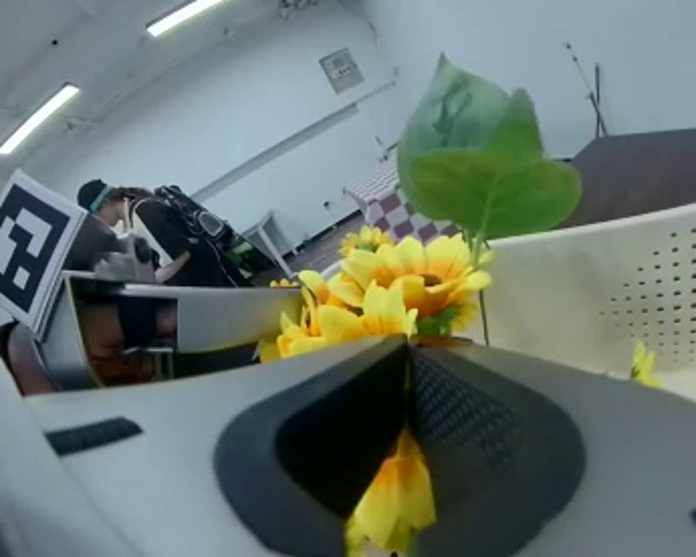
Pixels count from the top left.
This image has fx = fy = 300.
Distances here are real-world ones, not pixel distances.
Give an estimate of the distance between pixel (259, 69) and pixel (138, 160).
approx. 6.7 ft
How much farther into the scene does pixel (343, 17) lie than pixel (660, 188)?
approx. 9.3 ft
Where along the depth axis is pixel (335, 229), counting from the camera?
approx. 13.8 ft
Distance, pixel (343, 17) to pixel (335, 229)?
approx. 9.7 ft
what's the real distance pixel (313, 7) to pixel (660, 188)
approx. 14.7 ft
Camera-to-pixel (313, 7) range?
approx. 9.9 ft
